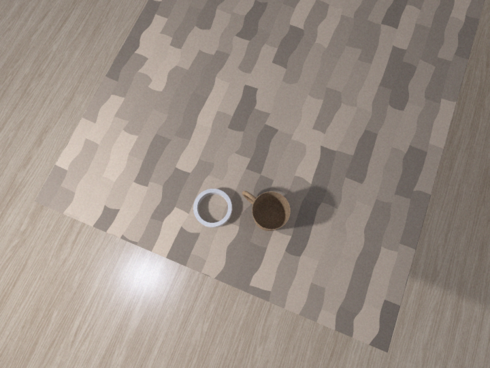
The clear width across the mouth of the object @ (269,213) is 8.4 cm.
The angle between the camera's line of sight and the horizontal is 76°.
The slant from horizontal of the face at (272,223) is 0°.
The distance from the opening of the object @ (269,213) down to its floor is 8.2 cm.
